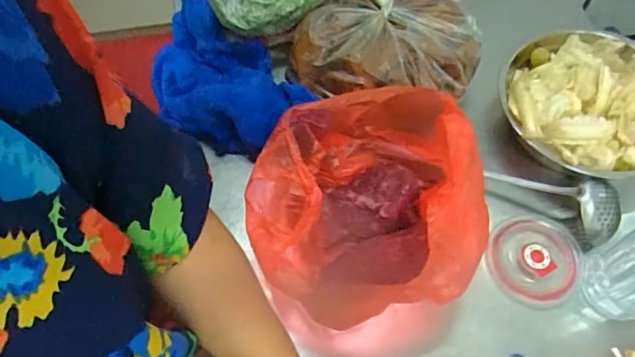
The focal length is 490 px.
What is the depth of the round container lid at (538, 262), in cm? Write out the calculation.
Edge pixels: (484, 262), (580, 262)
Real size ≈ 10.5 cm
Apparent size = 580 - 484 = 96 px
Distance = focal length * real size / apparent size = 490 * 10.5 / 96 = 53.6 cm
